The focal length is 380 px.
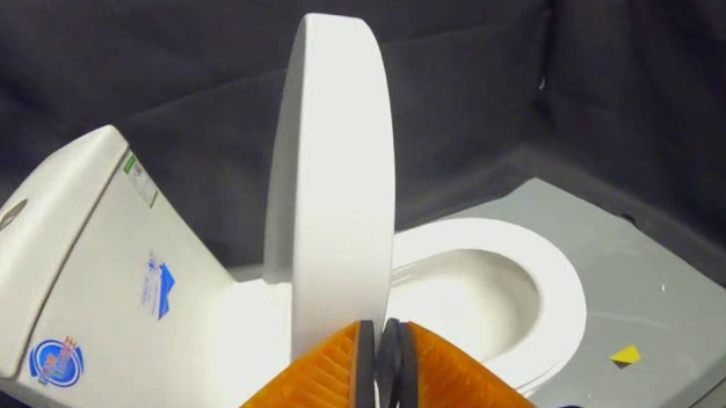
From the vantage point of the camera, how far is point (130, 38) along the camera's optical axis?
591 mm

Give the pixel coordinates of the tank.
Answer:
[93,264]

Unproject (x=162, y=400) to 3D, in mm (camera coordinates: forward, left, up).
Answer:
(245, 169, -193)

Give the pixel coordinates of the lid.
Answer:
(329, 183)

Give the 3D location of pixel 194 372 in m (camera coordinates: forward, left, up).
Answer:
(0.315, 0.167, -0.194)

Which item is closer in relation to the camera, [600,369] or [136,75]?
[600,369]

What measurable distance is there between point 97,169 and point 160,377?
0.222m

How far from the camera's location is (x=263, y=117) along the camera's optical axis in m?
0.802

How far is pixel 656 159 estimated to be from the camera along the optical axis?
79.3cm

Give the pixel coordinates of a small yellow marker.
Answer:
(624,355)

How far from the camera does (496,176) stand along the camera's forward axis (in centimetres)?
113.1

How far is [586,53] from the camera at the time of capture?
0.821 m

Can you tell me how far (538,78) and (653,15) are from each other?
0.418 metres

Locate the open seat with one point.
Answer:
(546, 298)

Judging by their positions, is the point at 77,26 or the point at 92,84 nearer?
the point at 77,26

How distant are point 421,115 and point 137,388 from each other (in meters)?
0.874

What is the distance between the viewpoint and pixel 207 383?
12.72 inches

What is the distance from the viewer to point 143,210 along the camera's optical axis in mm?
365

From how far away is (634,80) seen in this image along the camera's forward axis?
2.417 ft

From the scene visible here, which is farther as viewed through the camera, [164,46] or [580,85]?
[580,85]

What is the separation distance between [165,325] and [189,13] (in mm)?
647
